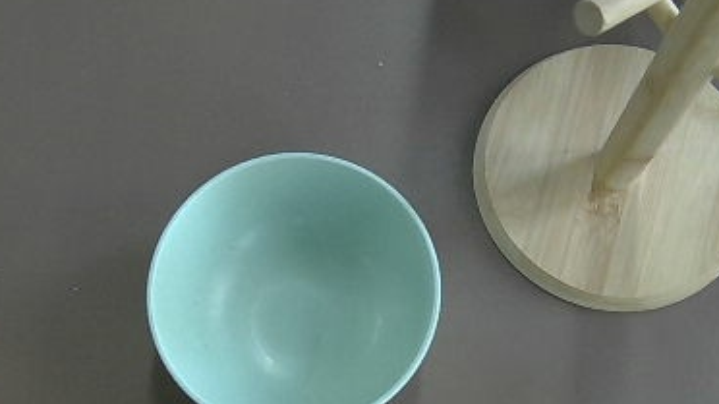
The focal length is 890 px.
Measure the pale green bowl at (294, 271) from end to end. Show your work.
True span ≈ 13.3 cm
Edges: (191, 396), (396, 191)
Span in the image = √((396 - 191)² + (396 - 191)²) = 290 px
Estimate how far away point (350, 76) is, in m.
0.502
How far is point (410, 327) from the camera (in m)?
0.416
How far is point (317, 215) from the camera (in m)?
0.444
